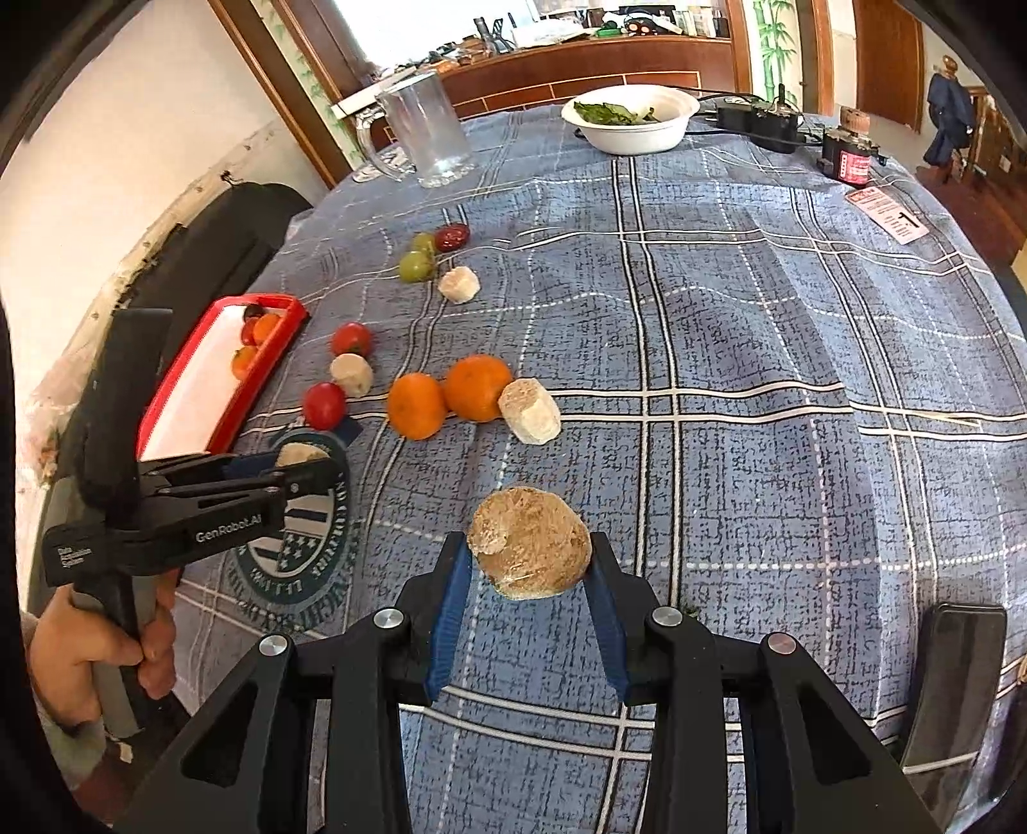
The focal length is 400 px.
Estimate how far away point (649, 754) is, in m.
0.116
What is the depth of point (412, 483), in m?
0.209
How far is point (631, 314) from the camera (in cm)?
21.8
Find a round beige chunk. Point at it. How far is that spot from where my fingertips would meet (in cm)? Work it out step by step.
Where the fingertips would meet: pixel (526, 550), depth ≈ 12.9 cm
Round beige chunk: pixel (530, 543), depth ≈ 10.3 cm
Ahead = object depth - fingertip depth = 10.3 - 12.9 = -2.6 cm
Right of the fingertips ≈ 0.1 cm
Down from the fingertips ≈ -1.0 cm
Distance = √(ahead² + right² + down²) = √((-2.6)² + 0.1² + (-1.0)²) = 2.8 cm
